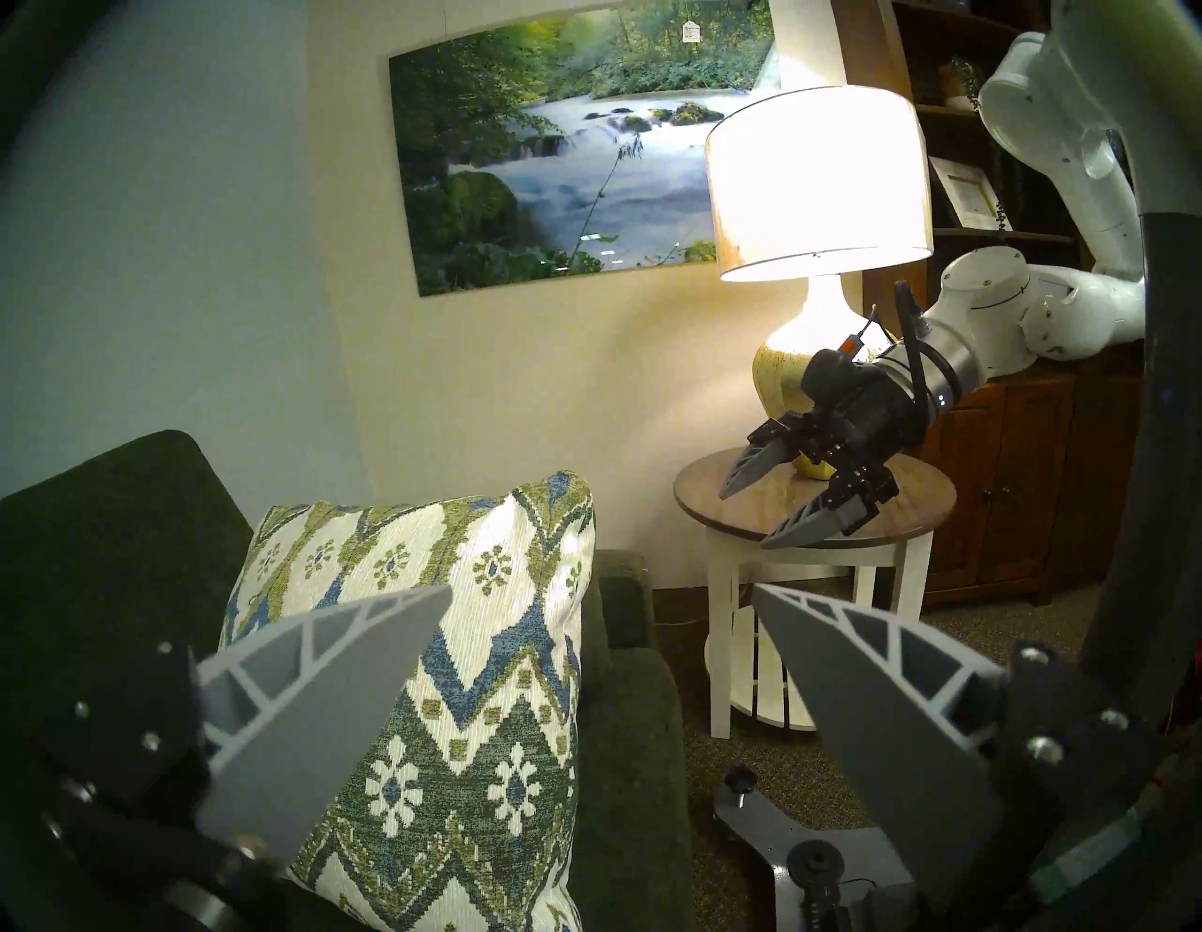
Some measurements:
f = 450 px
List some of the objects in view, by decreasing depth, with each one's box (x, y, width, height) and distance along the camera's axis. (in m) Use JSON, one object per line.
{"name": "waterfall landscape picture", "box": [390, 0, 390, 296], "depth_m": 1.270}
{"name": "round wooden side table", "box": [674, 448, 282, 290], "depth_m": 1.134}
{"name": "white picture frame", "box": [929, 156, 84, 76], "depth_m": 1.012}
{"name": "potted plant", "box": [939, 56, 41, 55], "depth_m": 0.859}
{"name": "table lamp", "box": [706, 85, 226, 333], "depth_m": 0.683}

